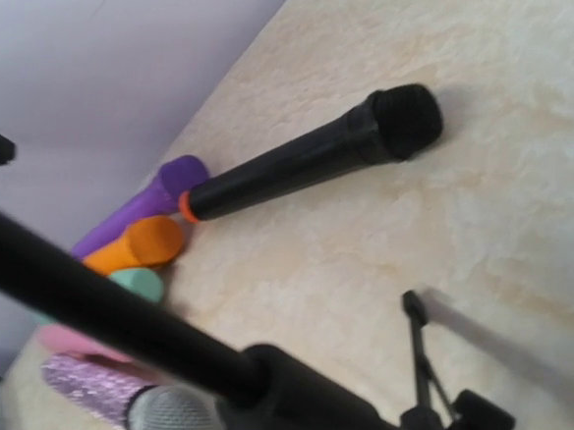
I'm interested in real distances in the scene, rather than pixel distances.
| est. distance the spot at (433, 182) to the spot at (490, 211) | 0.050 m |
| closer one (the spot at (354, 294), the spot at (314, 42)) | the spot at (354, 294) |
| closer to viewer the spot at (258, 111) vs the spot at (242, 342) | the spot at (242, 342) |
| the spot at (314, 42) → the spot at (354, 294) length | 0.331 m |
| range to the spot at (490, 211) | 0.271 m |
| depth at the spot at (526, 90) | 0.301 m |
